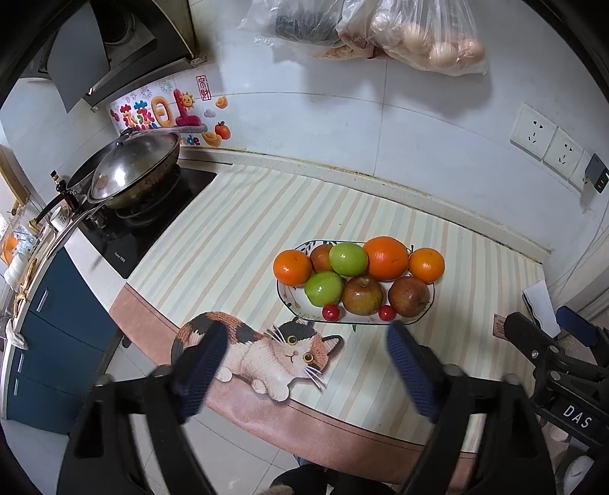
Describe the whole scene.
This is a kitchen with a plate of mixed fruit on a counter covered by a striped mat with a cat picture on it. Covered cookware sits on a black stove to the left, and plastic bags hang by the tiled wall. Parts of a black gripper show along the bottom and right edges.
What's the range from the camera to the spot at pixel [391, 128] (mm)?
401 mm
Which sits closer to the camera, the point at [133, 171] or the point at [263, 347], in this frame?
the point at [263, 347]
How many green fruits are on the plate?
There are two green fruits on the plate.
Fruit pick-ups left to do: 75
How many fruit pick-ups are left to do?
75 pick-ups
Estimate the true distance between the point at [133, 171] and the point at [263, 347]. Use mm.
500 mm
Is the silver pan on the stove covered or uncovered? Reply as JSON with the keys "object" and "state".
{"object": "silver pan", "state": "covered"}
how about the spot at pixel [448, 322], is it farther than 200 mm from the camera
yes
